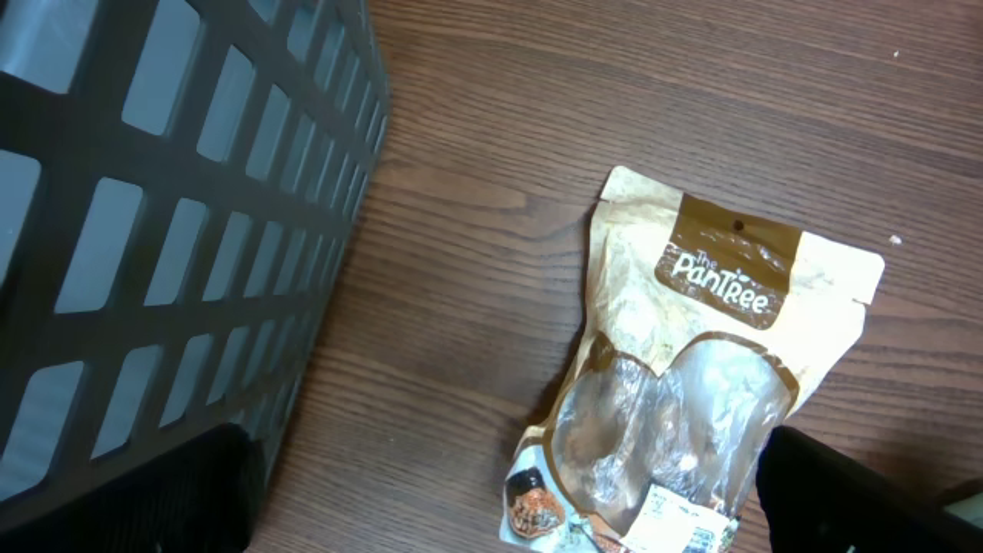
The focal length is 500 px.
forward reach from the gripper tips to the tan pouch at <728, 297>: 17.3 cm
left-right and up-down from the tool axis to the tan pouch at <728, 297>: 13.0 cm right, then 5.8 cm down
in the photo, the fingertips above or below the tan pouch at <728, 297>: below
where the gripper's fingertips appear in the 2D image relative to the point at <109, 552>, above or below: above
